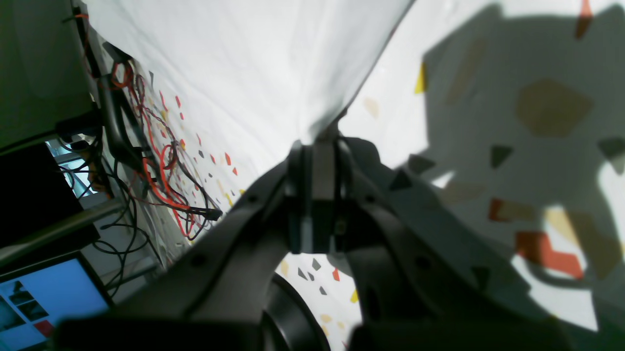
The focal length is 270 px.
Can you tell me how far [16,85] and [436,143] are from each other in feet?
2.39

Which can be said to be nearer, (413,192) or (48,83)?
(413,192)

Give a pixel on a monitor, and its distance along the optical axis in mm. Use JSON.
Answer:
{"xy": [44, 291], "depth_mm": 610}

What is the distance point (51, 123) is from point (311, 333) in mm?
694

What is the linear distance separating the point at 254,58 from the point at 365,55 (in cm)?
7.2

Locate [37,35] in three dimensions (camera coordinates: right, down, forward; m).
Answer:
(-0.500, -0.257, 0.461)

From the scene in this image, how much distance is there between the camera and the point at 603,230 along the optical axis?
0.06m

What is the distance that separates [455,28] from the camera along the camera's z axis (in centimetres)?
7.1

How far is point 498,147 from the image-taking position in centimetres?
7.4

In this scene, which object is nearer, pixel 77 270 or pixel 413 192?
pixel 413 192

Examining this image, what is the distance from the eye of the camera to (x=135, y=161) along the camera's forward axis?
1.274 ft

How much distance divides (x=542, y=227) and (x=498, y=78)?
0.04 metres

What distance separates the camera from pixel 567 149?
0.209ft

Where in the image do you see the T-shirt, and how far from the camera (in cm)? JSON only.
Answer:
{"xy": [244, 63], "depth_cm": 14.3}

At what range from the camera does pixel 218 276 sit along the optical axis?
6.1 cm

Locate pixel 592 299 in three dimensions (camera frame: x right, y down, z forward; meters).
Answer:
(0.075, 0.033, 0.071)

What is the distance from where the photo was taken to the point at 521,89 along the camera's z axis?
6.6 cm

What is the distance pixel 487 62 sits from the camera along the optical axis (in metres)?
0.07

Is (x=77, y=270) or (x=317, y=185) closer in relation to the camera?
(x=317, y=185)
